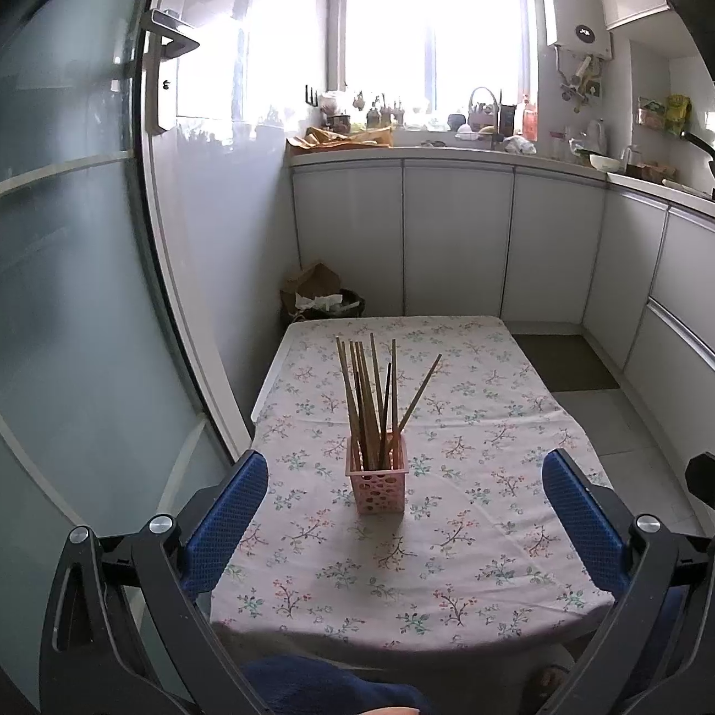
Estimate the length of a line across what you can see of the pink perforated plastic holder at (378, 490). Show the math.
Actual size ≈ 7.2 cm
Edge pixels: (347, 476), (405, 473)
Size in pixels = sqrt((405 - 347)^2 + (476 - 473)^2) = 58 px
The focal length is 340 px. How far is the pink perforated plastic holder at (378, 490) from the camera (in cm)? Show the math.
Distance from the camera = focal length * actual size / size in pixels = 340 * 7.2 / 58 = 42.2 cm
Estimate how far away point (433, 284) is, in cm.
129.0
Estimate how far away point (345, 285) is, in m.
1.285
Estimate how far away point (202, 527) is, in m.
0.069
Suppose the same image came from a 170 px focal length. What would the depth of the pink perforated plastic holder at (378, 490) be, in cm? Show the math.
Distance from the camera = focal length * actual size / size in pixels = 170 * 7.2 / 58 = 21.1 cm
